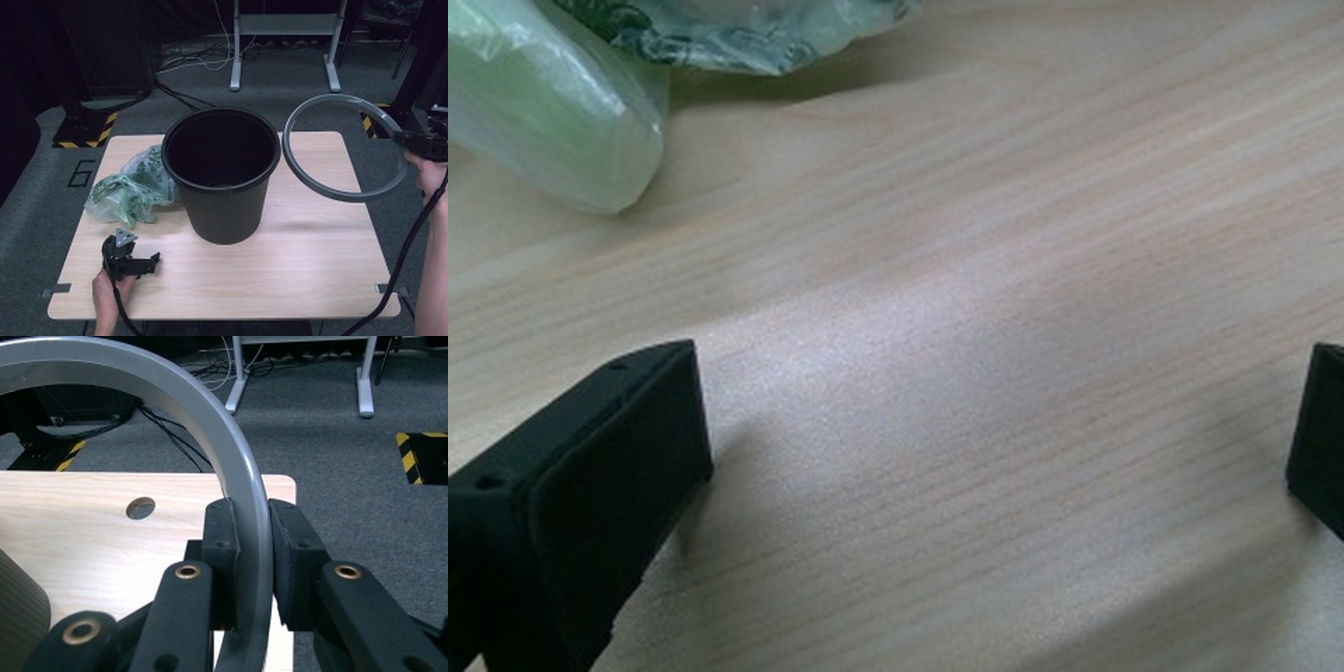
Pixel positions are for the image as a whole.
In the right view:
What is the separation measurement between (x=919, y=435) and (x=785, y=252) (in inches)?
1.74

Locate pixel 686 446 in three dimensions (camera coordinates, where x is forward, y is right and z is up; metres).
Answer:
(0.082, -0.027, -0.015)

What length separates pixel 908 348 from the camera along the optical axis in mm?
108

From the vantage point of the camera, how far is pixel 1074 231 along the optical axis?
116 mm

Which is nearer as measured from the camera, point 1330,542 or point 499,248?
point 1330,542

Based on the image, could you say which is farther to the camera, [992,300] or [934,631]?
[992,300]

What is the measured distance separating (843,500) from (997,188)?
0.07m

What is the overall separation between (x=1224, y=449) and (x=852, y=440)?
62 mm

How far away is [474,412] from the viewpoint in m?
0.11

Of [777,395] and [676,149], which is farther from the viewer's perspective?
[676,149]

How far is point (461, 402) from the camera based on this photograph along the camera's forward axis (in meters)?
0.11

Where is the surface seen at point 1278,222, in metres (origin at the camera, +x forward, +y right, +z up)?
(0.113, 0.075, 0.022)

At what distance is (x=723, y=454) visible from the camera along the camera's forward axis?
10.4cm

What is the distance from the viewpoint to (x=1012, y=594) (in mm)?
91

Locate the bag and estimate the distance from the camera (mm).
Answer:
(530, 96), 107 mm

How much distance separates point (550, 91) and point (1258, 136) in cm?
13.6

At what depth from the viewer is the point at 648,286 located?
11.8cm

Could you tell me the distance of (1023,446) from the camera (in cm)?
10.0
